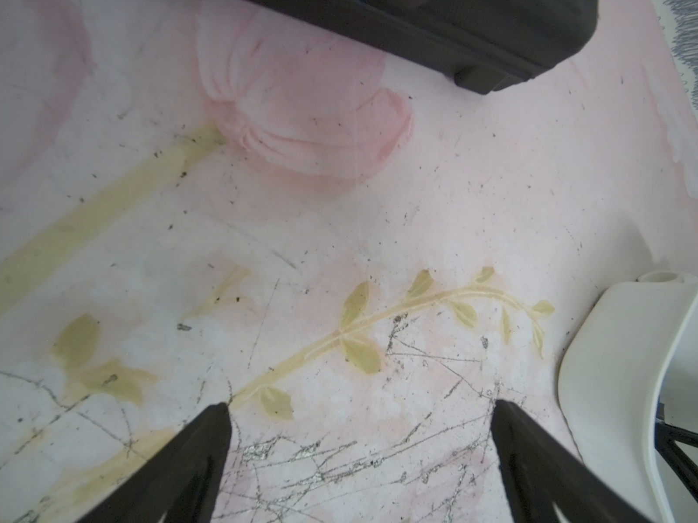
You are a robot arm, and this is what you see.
Query: From the jaws, how far left or right is the black tool case @ (493, 43)?
[a] right: 6.4 cm [b] left: 6.4 cm
Result: a
Query: How far to go forward till I'm level with the black tool case @ (493, 43)?
[a] 15.2 cm [b] 10.8 cm
Result: b
